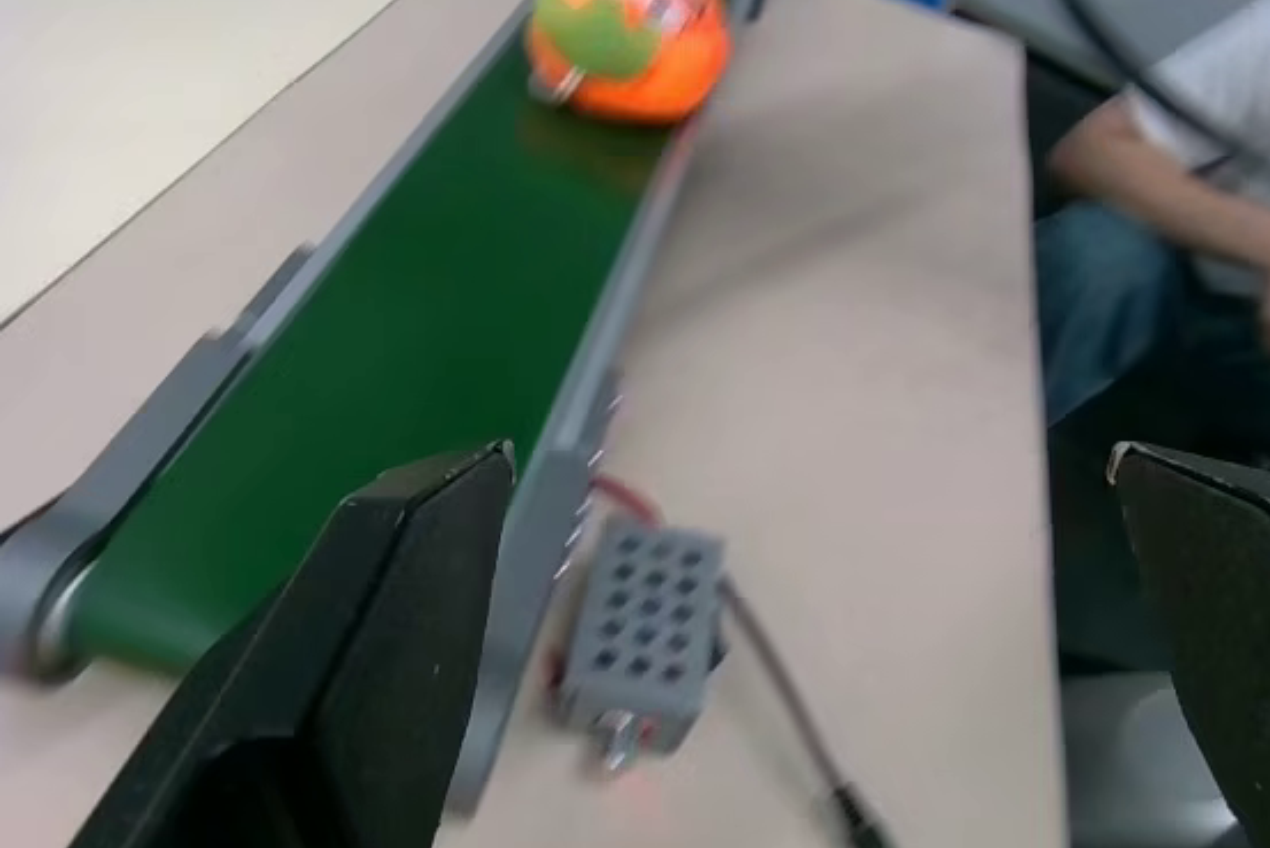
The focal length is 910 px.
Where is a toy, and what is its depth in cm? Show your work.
Pixel: (625, 40)
Opposite edges: (527, 37), (728, 48)
Apparent size = √((728 − 527)² + (48 − 37)²) = 201 px
Physical size ≈ 8.3 cm
Depth = focal length × physical size / apparent size = 910 × 8.3 / 201 = 37.6 cm
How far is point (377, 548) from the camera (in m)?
0.070
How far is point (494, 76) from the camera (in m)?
0.364
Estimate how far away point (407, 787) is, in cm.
7.1
